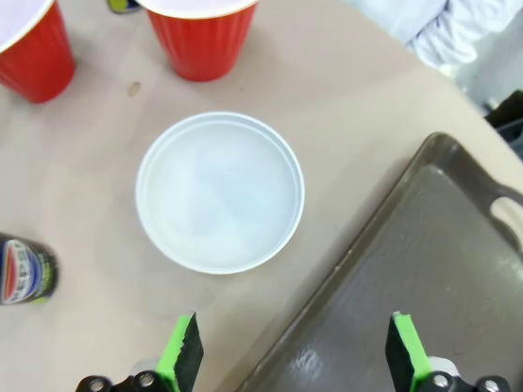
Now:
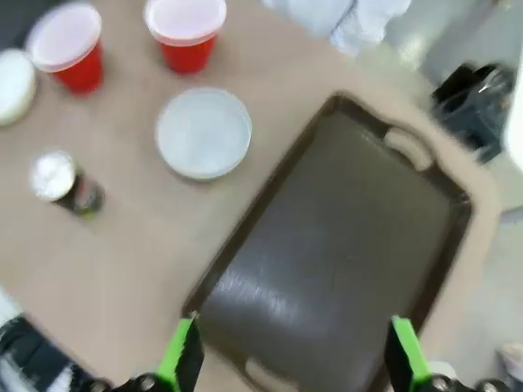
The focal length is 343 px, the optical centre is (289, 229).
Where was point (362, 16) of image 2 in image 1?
[456, 26]
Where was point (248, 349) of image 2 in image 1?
out of view
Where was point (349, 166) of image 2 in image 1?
[443, 249]
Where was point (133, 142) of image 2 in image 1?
[108, 183]
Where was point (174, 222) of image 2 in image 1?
[165, 327]
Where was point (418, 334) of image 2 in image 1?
out of view
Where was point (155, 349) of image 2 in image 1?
out of view
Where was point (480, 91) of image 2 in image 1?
out of view
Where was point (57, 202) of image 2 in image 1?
out of view
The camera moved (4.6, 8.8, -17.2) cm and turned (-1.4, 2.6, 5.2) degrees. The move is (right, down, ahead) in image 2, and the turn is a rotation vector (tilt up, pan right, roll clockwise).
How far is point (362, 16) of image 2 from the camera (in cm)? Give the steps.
In image 1: (456, 26)
Lens distortion: too large to triangulate
Depth by eye ≈ 54.6 cm
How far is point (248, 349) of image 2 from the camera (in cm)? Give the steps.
In image 1: out of view, so can't triangulate
Depth by eye ≈ 40.8 cm
